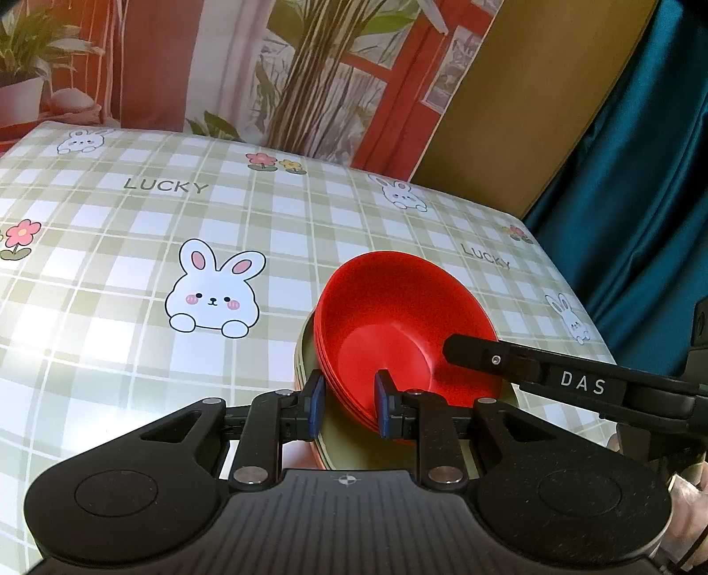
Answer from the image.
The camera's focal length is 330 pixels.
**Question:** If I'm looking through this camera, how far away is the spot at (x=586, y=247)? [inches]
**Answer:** 20.9 inches.

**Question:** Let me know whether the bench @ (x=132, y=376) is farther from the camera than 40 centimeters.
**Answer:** No.

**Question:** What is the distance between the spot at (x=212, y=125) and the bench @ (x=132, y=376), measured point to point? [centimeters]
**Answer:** 42.4 centimeters.

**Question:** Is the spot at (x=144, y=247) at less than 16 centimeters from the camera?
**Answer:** No.

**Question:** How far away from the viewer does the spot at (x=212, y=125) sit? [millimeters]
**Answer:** 437 millimeters.

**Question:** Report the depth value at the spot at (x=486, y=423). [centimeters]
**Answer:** 7.7 centimeters.

